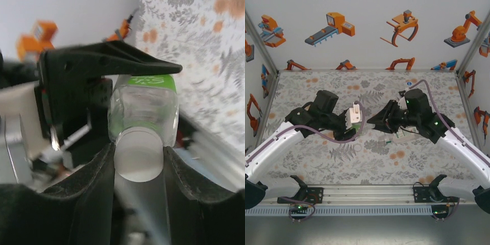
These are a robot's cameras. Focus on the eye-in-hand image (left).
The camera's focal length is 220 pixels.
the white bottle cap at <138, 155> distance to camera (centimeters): 14.4
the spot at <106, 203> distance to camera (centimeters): 10.6
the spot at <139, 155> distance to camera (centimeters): 14.4
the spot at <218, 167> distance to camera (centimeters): 46.6
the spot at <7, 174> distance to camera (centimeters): 14.6
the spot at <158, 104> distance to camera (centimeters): 17.8
